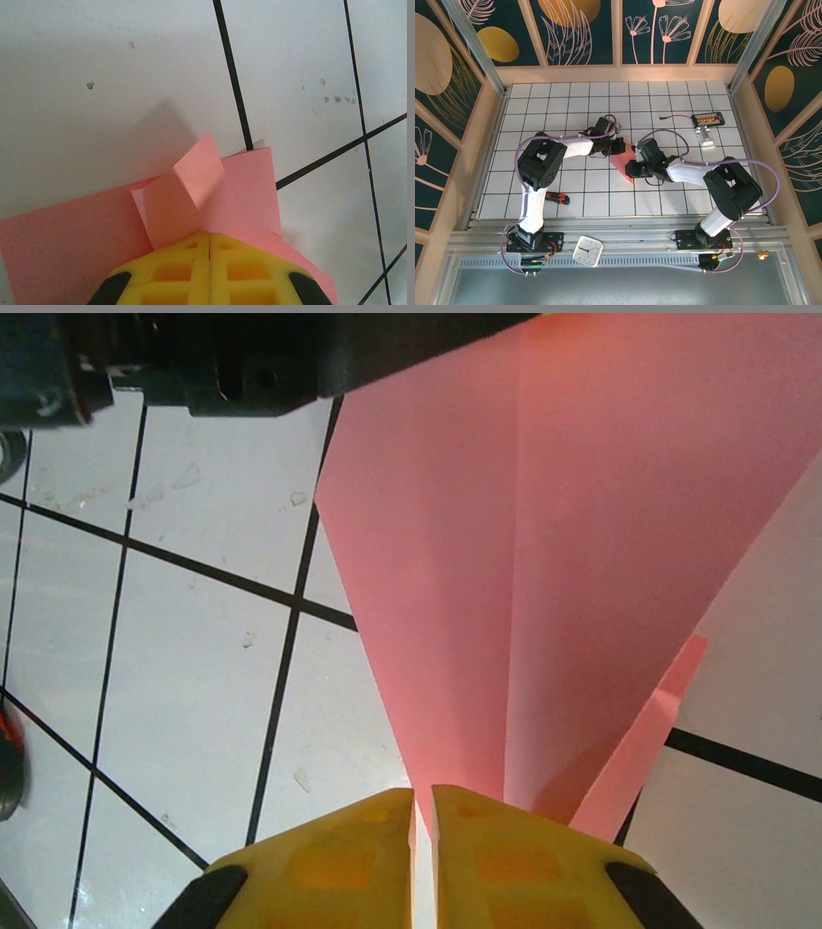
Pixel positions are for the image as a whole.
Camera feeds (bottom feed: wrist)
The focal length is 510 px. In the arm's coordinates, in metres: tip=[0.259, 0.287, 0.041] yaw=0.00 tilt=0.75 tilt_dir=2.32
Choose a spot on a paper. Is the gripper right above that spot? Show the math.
Paper: at (539, 570)
Where the gripper would land: (489, 779)
Error right in the picture ≈ 0.014 m
Error up in the picture ≈ 0.048 m
Picture right, in the arm's axes = (cos(yaw), sin(yaw)) = (cos(0.00), sin(0.00)) = (1.000, 0.000)
Picture up, in the arm's axes = (-sin(yaw), cos(yaw)) = (0.000, 1.000)
Move = error right · picture right + error up · picture up = 0.014 · (1.000, 0.000) + 0.048 · (0.000, 1.000) = (0.014, 0.048) m
New position = tip + move = (0.259, 0.287) + (0.014, 0.048) = (0.273, 0.335) m
Distance to move = √(0.014² + 0.048²) = 0.050 m
Lined up (within 0.02 m)? 0.050 ≥ 0.02, so no
